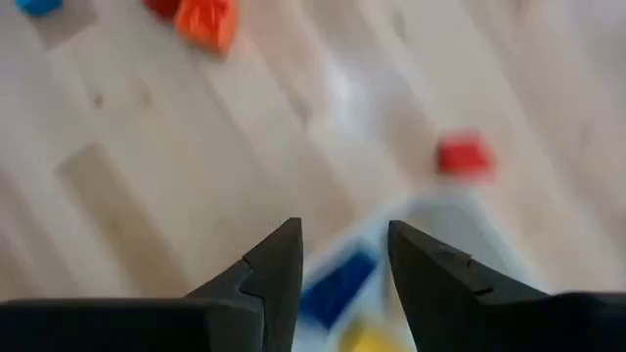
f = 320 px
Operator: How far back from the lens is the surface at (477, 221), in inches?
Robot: about 10 inches
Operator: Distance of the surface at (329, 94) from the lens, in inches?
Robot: about 9 inches
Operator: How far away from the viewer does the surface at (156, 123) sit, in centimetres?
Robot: about 23 centimetres
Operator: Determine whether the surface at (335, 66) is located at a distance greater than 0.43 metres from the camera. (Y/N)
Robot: N
